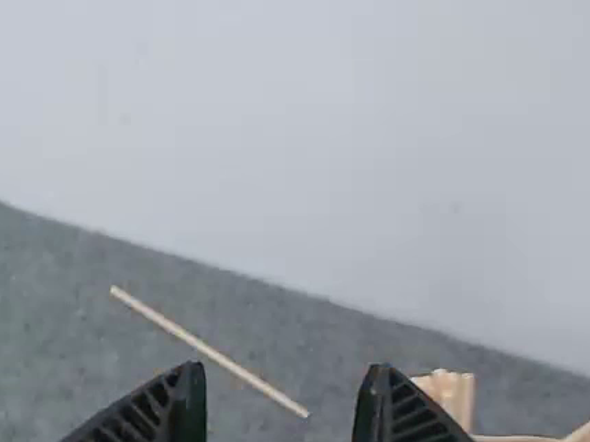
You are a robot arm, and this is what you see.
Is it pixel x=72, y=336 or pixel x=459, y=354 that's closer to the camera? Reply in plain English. Pixel x=72, y=336 is closer to the camera.
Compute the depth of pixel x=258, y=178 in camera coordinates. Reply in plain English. It's 51.7 cm away.
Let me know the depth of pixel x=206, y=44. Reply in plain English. That's 45.5 cm.
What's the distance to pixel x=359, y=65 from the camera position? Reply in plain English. That's 44.3 cm.
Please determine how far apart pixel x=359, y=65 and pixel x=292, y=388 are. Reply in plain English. Just about 23.8 cm.
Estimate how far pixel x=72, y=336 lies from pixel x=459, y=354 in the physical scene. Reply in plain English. They're about 31.2 cm apart.
